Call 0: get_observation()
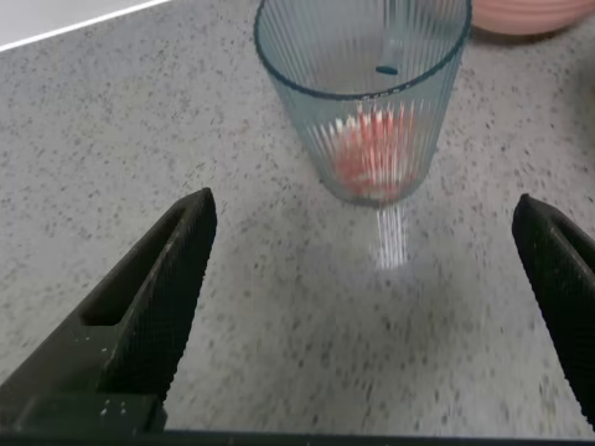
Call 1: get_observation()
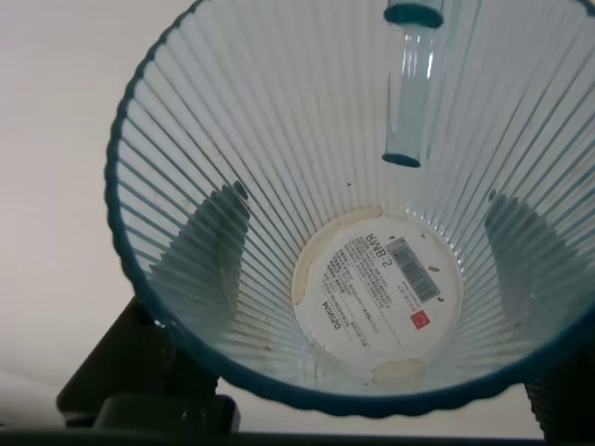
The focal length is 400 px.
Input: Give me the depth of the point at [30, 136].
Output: approx. 39.6 cm
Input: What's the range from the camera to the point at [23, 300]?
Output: approx. 42.4 cm
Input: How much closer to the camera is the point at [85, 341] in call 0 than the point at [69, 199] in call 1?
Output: 32.5 cm
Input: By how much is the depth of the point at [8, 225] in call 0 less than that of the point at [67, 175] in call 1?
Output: 10.4 cm
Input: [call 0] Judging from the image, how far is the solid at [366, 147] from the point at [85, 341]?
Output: approx. 13.0 cm
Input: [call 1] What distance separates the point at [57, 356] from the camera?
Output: approx. 43.0 cm
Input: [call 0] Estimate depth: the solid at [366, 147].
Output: approx. 17.1 cm
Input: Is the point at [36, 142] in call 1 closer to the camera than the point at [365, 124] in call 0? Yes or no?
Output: no
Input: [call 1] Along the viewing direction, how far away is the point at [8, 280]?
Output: approx. 42.3 cm
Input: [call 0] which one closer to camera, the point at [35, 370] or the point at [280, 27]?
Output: the point at [35, 370]
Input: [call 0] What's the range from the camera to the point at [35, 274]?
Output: approx. 27.1 cm
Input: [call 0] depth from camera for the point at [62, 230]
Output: approx. 28.1 cm
